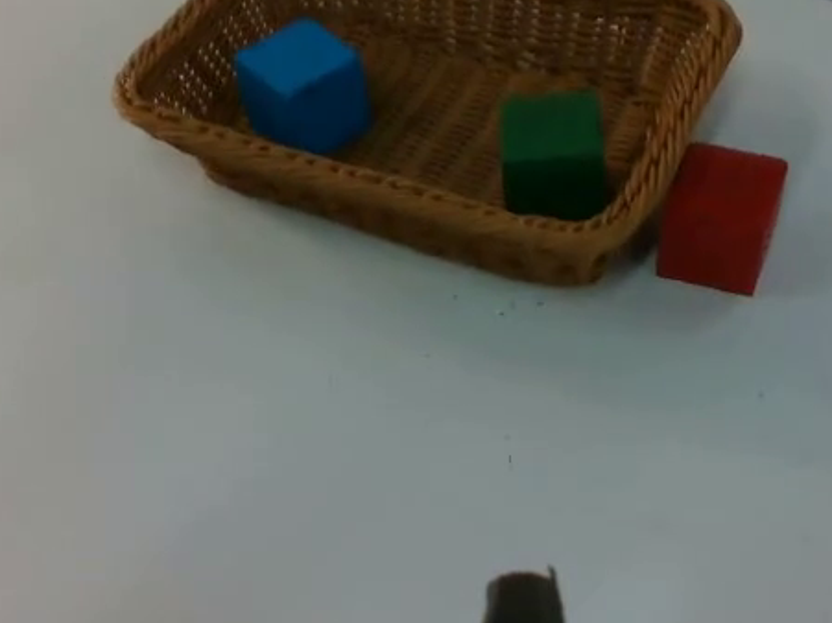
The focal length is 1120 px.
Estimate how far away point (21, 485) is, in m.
0.516
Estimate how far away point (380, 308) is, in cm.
56.4
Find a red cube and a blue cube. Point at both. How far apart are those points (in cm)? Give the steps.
Red cube: at (724, 196), depth ~ 52.4 cm
Blue cube: at (301, 76), depth ~ 58.3 cm
Gap in the image plane ~ 21.6 cm
Depth gap = 58.3 - 52.4 = 5.9 cm
Total distance = sqrt(gap in the image plane**2 + depth gap**2) = sqrt(21.6**2 + 5.9**2) = 22.4 cm
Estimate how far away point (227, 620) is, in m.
0.467
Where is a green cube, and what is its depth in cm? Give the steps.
Location: (552, 131)
Edge pixels: (502, 162), (601, 153)
Size in pixels = sqrt((601 - 502)**2 + (162 - 153)**2) = 99 px
Real size ~ 4.6 cm
Depth = focal length * real size / size in pixels = 1120 * 4.6 / 99 = 52.0 cm
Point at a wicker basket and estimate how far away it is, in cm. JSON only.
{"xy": [456, 28], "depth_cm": 65.8}
